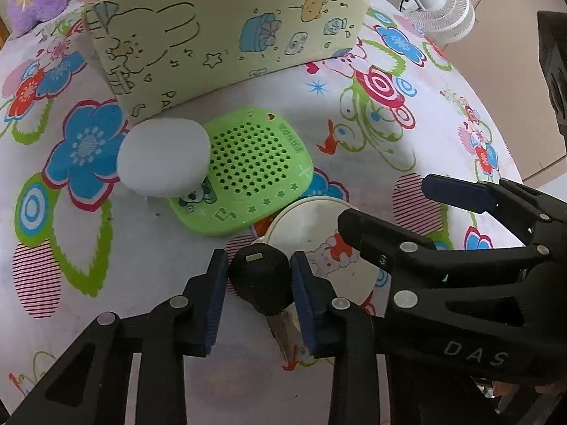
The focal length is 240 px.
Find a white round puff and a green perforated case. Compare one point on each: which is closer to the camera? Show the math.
White round puff: pixel (162, 156), depth ≈ 12.1 cm
Green perforated case: pixel (250, 170), depth ≈ 14.3 cm
Depths: 12.1 < 14.3
Closer: white round puff
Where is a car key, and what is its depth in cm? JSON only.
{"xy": [260, 279], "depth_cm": 11.1}
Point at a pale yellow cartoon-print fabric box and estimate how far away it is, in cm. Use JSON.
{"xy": [223, 23], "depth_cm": 11.1}
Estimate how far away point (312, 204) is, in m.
0.140
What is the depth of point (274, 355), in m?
0.118
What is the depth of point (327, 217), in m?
0.139
